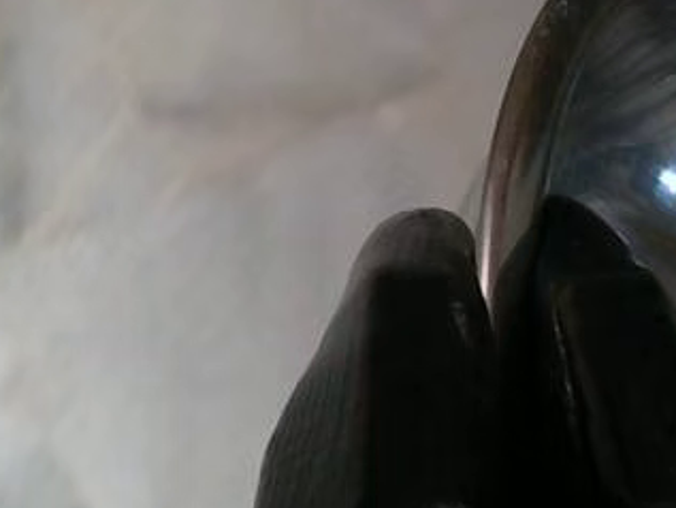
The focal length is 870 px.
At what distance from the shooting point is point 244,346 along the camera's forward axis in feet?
2.245

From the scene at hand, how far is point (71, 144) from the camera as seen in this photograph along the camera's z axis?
27.52 inches

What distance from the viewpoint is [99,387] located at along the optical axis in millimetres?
683

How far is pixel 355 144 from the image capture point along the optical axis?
2.327 feet

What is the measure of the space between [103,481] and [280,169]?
270 millimetres

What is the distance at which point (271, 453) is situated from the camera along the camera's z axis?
0.225ft

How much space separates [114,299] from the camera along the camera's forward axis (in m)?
0.688

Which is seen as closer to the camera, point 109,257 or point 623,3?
point 623,3

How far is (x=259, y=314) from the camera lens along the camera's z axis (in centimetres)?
68.6

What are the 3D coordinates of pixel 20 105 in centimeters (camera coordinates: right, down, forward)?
(-25.4, -12.0, 70.3)

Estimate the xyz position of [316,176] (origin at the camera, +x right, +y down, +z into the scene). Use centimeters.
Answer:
(-1.7, -6.4, 70.0)

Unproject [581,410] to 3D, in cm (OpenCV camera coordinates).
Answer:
(1.8, 1.2, 6.4)

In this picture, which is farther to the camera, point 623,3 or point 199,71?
point 199,71

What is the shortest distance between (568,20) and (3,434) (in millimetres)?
665

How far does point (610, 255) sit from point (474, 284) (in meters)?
0.015

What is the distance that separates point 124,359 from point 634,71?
59.0 cm

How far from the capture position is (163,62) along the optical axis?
2.329 ft

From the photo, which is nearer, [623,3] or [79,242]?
[623,3]

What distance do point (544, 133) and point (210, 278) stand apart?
24.13 inches

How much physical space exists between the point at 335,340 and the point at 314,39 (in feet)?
2.239

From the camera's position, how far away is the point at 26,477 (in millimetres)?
679
